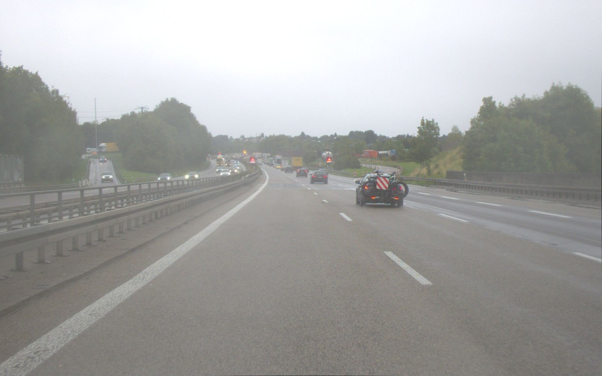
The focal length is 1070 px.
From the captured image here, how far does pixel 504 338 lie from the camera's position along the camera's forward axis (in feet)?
33.2

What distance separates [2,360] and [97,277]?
664 cm

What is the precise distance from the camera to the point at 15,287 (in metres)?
13.6

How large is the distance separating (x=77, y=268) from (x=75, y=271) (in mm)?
730

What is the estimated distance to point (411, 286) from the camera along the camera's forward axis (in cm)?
1502

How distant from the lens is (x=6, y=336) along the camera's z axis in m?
10.1

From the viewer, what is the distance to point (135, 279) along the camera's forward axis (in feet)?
51.8

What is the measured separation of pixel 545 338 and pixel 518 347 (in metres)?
0.88

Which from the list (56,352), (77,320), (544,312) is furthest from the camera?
(544,312)

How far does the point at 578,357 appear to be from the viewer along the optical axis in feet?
30.6

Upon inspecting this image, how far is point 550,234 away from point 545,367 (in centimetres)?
1934

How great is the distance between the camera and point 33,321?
11.2 metres

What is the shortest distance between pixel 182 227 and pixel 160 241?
5.74 meters

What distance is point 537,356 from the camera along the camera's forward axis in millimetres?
9291

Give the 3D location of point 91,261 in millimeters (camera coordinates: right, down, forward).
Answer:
(-3436, 1265, 17780)

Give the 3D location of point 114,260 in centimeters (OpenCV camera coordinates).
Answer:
(-311, 128, 1810)

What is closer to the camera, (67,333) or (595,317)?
(67,333)

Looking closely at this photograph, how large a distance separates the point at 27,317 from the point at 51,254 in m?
5.19

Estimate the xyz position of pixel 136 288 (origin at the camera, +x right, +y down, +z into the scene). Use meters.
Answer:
(-2.19, 1.40, 14.48)

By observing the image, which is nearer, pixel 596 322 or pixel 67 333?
pixel 67 333

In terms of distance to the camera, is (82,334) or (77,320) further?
(77,320)

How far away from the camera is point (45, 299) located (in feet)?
40.5

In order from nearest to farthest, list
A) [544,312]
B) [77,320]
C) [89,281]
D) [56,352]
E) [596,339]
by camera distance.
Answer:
1. [56,352]
2. [596,339]
3. [77,320]
4. [544,312]
5. [89,281]
